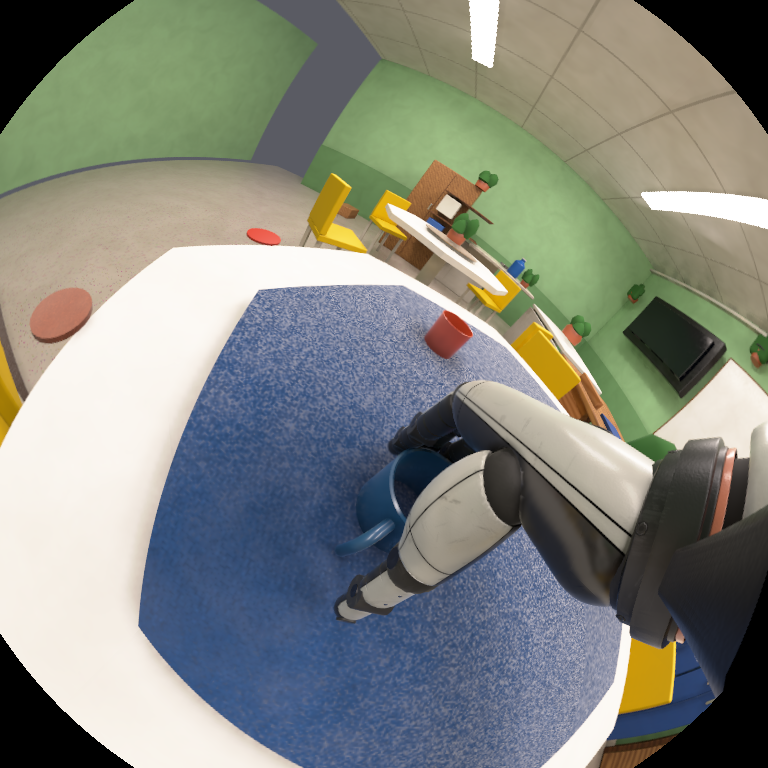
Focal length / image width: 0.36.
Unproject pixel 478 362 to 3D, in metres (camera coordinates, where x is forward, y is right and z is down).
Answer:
(0.628, 0.224, -0.051)

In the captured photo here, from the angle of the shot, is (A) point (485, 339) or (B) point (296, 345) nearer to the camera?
(B) point (296, 345)

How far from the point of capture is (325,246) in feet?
8.683

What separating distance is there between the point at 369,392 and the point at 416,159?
5248 millimetres

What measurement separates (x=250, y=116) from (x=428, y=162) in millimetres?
3831

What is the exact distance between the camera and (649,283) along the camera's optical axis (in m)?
3.296

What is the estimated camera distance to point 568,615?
256 mm

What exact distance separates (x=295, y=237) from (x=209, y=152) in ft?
12.925

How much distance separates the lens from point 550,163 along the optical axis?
3.046 m

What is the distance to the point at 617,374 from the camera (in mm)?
3405

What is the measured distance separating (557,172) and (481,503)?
5.614 metres

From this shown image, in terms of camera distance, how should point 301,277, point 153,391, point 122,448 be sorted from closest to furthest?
point 122,448 → point 153,391 → point 301,277

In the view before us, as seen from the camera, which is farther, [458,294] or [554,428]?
[458,294]

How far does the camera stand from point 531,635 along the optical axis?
21.3 cm

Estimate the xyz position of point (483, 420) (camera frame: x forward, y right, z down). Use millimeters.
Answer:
(121, 46, 17)

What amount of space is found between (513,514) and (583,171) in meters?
5.480

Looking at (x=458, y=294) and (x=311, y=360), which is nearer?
(x=311, y=360)

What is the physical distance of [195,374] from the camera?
0.265 m

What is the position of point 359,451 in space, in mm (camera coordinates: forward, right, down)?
(287, -26, 72)

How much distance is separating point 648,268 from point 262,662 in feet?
21.760

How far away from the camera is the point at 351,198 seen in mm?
4413

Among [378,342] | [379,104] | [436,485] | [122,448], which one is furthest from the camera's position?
[379,104]

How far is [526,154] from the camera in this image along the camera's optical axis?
3107 mm
